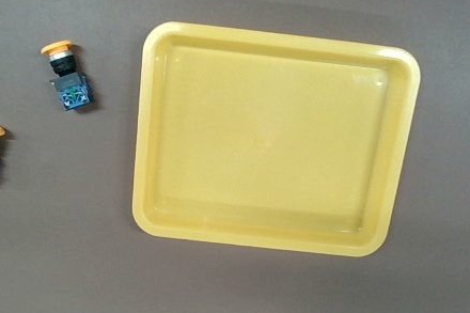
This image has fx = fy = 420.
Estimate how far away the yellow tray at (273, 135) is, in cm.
52.3
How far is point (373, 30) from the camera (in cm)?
50.4
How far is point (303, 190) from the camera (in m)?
0.553
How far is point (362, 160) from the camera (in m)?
0.542
